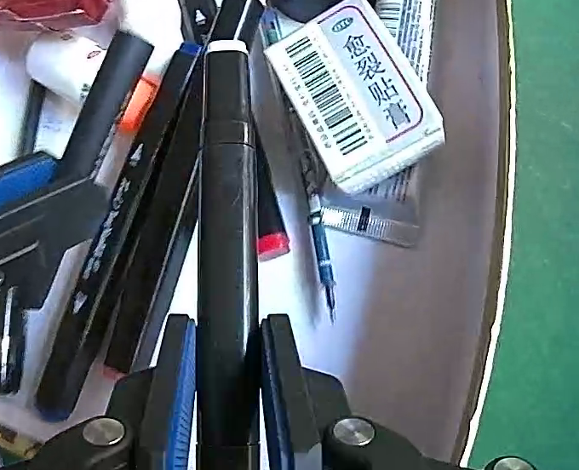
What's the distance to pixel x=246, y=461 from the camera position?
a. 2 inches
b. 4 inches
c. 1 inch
b.
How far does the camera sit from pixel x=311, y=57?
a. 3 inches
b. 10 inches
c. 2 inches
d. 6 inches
d.
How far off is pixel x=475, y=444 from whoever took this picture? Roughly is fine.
6 inches
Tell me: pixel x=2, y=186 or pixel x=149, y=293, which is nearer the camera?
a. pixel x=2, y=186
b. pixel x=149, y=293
a.
